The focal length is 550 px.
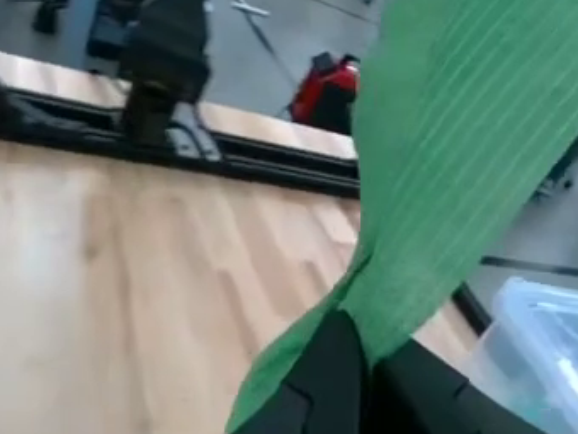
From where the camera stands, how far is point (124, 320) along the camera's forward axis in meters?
0.446

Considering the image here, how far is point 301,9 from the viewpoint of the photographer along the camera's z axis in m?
4.747

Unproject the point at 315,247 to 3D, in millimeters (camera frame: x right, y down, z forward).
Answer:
(32, 37, 649)

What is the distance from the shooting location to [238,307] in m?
0.515

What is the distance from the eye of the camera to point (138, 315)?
45.7cm

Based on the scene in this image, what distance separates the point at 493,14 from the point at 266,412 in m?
0.076

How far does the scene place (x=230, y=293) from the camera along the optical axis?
0.524 m

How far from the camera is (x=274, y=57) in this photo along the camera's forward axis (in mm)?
3569

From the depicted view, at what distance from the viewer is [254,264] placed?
0.574 metres

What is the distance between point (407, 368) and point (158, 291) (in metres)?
0.434

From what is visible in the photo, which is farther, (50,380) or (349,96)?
(349,96)

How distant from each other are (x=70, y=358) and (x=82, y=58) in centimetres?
219.2

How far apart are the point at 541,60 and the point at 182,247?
0.480 meters

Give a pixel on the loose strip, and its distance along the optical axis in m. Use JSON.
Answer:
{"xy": [349, 314], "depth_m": 0.100}

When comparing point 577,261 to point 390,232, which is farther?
point 577,261

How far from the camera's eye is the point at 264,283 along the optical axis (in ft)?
1.829

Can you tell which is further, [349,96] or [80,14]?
[349,96]

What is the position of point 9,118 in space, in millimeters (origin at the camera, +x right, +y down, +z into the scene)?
(-274, -96, 549)
